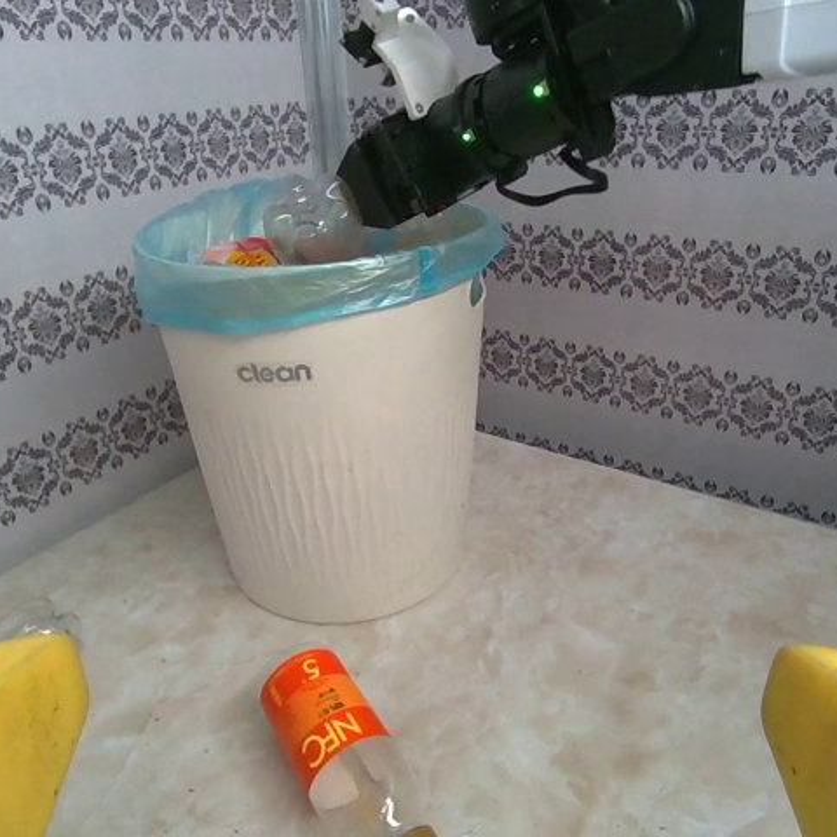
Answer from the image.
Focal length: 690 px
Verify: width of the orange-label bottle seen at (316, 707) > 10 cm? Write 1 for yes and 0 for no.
0
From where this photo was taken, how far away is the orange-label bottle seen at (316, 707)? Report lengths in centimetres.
About 41.0 cm.
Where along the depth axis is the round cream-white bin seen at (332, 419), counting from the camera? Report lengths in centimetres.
About 45.5 cm.
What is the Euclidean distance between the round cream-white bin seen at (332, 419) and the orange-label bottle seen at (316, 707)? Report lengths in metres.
About 0.179 m.
